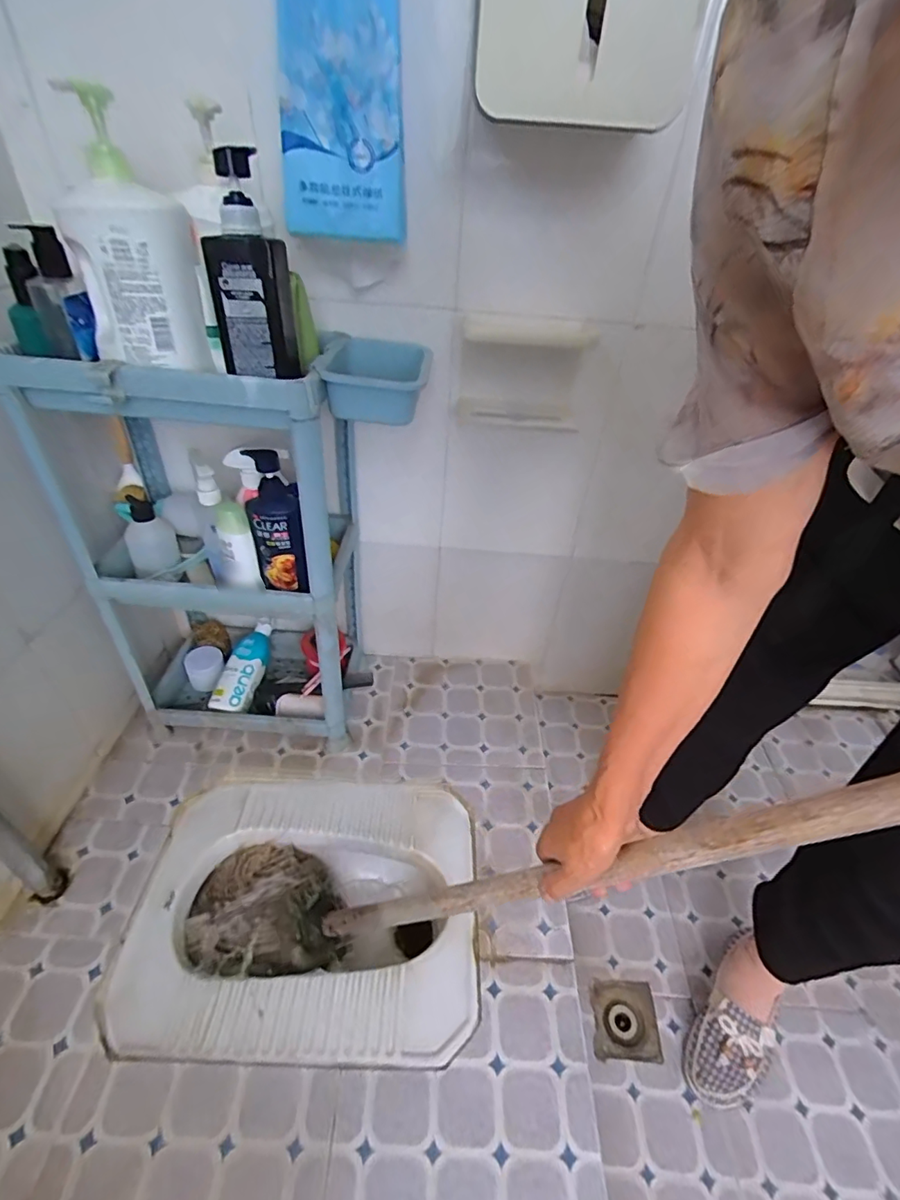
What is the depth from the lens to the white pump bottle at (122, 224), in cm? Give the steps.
Opposite edges: (75, 78), (168, 368)
Real span across the line of sight ≈ 31.5 cm
Span in pixels = √((168 - 75)² + (368 - 78)²) = 305 px
Focal length ≈ 510 px
Distance from the camera = focal length · real span / span in pixels = 510 · 31.5 / 305 = 52.7 cm
